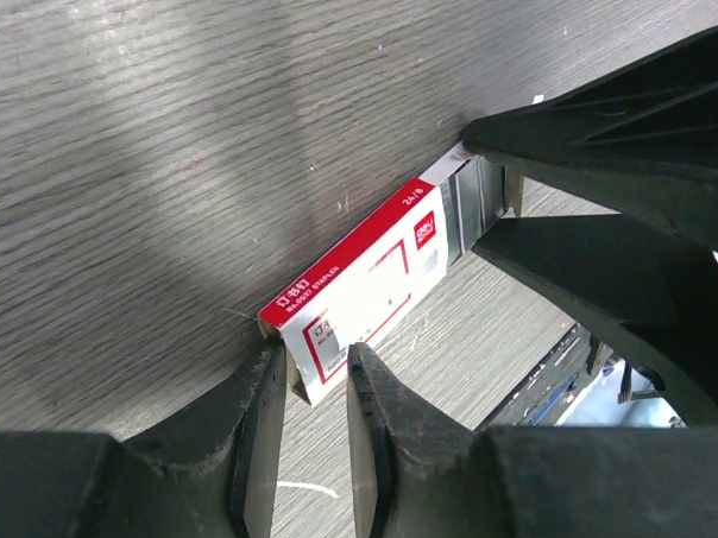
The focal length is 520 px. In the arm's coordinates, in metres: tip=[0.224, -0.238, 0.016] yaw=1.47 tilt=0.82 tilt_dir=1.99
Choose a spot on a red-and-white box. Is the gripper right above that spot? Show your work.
Red-and-white box: at (354, 293)
Spot straight below the gripper: (309, 349)
Offset right in the picture ≈ 0.014 m
Offset up in the picture ≈ 0.014 m
Picture right, in the arm's axes = (cos(yaw), sin(yaw)) = (cos(1.47), sin(1.47)) = (0.101, 0.995)
Picture up, in the arm's axes = (-sin(yaw), cos(yaw)) = (-0.995, 0.101)
Move = offset right × picture right + offset up × picture up = 0.014 × (0.101, 0.995) + 0.014 × (-0.995, 0.101) = (-0.013, 0.015) m
New position = tip + move = (0.224, -0.238) + (-0.013, 0.015) = (0.211, -0.223) m
Length of the move = √((-0.013)² + 0.015²) = 0.01985 m
Lined up (within 0.02 m)? 0.01985 < 0.02, so yes
